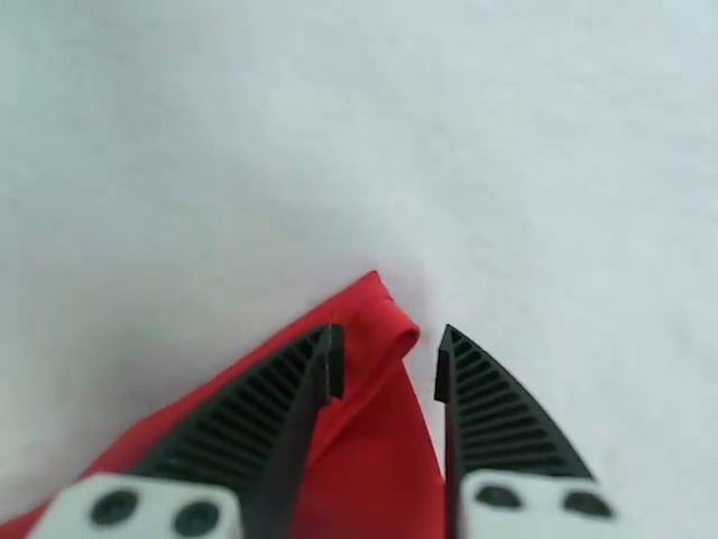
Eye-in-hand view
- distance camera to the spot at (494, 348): 140 millimeters
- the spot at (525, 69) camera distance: 125 millimeters
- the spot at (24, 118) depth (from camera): 142 millimeters
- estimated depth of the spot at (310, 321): 145 millimeters
